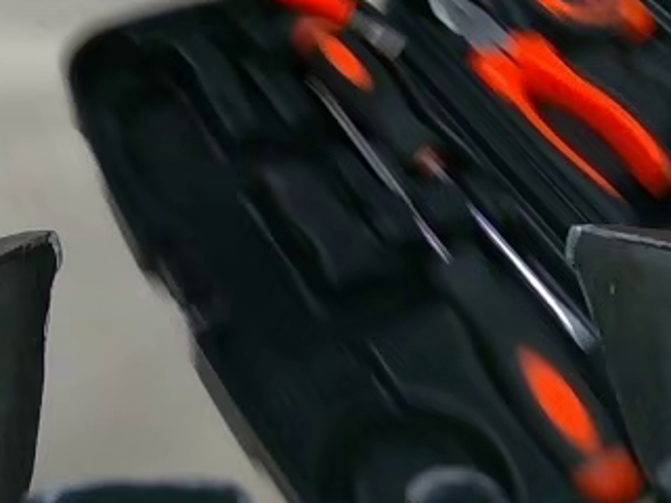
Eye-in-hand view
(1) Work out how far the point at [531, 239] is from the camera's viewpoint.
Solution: 29.4 cm
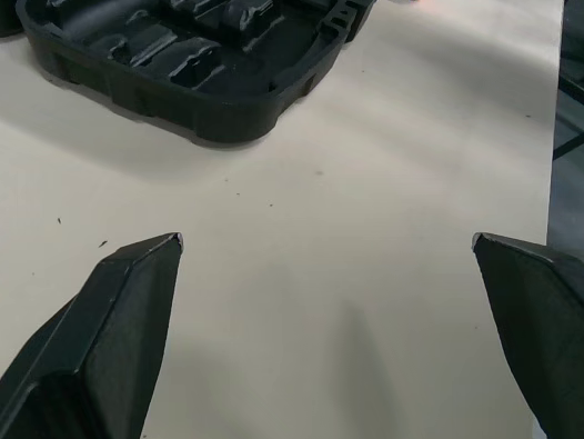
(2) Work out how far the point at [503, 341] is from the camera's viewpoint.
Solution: 9.0 cm
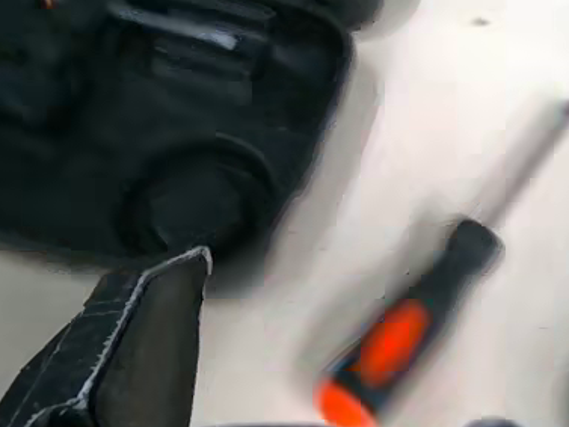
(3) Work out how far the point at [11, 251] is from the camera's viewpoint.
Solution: 22.4 cm
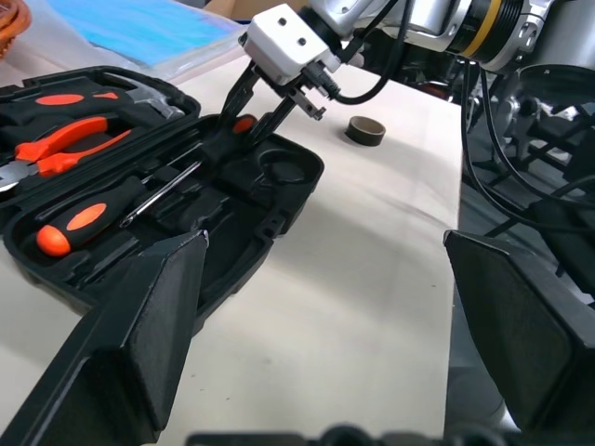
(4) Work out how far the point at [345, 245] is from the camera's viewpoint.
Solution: 31.1 cm
